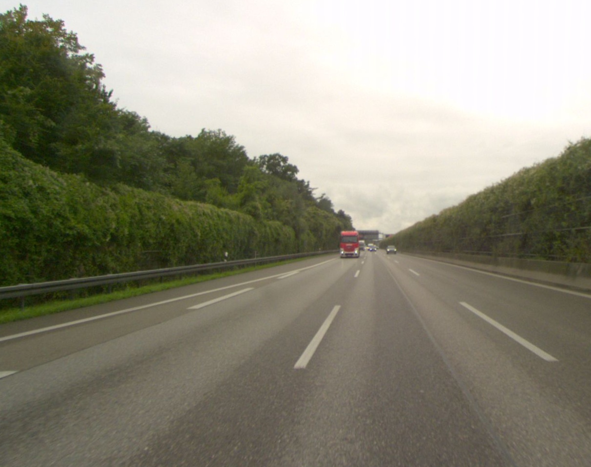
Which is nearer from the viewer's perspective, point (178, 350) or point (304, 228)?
point (178, 350)

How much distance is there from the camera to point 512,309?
10128 millimetres

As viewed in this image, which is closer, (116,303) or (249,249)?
(116,303)

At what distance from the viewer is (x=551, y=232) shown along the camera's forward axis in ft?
51.4

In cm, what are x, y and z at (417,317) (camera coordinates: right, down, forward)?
(287, 195, 985)

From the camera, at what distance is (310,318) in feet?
35.0

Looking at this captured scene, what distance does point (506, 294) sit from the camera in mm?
13045

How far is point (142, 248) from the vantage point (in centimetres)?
2198

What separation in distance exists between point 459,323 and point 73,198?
564 inches

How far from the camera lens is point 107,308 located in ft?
48.8

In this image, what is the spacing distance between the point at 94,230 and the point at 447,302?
1304 cm

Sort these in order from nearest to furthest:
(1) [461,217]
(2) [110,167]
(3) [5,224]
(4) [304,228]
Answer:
(3) [5,224] < (2) [110,167] < (1) [461,217] < (4) [304,228]

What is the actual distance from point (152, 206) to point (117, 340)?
14.3 metres

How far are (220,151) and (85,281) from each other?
47597mm

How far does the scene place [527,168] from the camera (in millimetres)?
19658

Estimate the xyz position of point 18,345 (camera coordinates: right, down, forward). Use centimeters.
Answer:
(-502, 214, 939)

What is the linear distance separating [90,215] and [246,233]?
2128cm

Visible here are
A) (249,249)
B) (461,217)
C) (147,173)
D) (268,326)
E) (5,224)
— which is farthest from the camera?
(249,249)

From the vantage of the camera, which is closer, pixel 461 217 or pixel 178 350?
pixel 178 350

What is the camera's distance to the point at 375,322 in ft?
31.4

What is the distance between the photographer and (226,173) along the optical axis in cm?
6432

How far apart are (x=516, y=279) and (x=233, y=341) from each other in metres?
14.5

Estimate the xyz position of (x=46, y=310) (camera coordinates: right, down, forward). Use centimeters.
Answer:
(-676, 223, 1398)
